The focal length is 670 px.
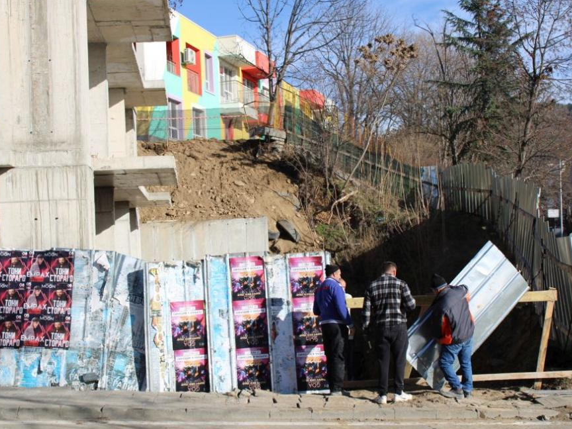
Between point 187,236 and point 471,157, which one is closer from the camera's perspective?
point 187,236

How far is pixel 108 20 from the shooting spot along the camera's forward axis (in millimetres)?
12784

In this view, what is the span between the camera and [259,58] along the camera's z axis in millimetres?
49370

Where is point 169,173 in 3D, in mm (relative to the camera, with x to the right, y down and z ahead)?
(-2361, -841, 13503)

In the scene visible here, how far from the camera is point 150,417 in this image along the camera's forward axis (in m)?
7.78

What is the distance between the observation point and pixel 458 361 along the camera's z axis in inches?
359

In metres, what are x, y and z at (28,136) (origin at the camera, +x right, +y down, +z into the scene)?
(-4.29, -1.29, 11.03)

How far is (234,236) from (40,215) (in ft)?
36.1

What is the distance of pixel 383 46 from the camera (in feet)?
92.6

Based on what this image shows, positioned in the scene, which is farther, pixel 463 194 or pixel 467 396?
pixel 463 194

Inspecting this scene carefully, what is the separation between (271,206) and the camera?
24.3m

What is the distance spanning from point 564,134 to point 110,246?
67.2 feet

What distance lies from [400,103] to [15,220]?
34.2 metres

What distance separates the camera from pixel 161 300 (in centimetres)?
894

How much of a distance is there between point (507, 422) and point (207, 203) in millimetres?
17382

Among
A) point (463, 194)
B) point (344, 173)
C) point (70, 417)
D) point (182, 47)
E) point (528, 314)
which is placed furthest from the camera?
point (182, 47)

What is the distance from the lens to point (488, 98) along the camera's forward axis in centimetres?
2824

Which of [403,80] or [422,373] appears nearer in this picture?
[422,373]

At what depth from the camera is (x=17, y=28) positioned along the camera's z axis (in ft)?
36.4

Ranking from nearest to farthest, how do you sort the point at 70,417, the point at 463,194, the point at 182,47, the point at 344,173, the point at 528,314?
the point at 70,417
the point at 528,314
the point at 463,194
the point at 344,173
the point at 182,47

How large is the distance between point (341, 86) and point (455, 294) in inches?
1205

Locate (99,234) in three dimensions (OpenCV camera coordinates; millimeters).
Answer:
(-4451, 466, 15857)

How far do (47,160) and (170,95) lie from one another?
1171 inches
